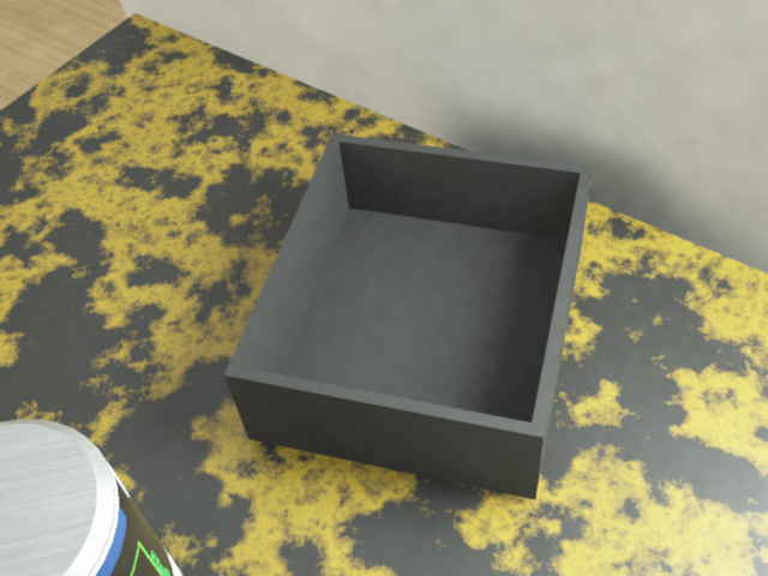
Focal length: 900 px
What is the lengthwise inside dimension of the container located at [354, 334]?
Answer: 5.5 inches
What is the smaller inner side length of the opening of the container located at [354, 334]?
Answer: 4.7 inches
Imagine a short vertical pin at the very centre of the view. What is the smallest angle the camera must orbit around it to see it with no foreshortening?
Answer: 51 deg
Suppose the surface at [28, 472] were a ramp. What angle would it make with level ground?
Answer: 0 deg
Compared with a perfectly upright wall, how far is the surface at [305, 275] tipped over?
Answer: 0 deg
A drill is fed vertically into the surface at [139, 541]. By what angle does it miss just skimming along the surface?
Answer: 0 deg
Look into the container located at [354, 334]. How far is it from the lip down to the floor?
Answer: 1.9 inches
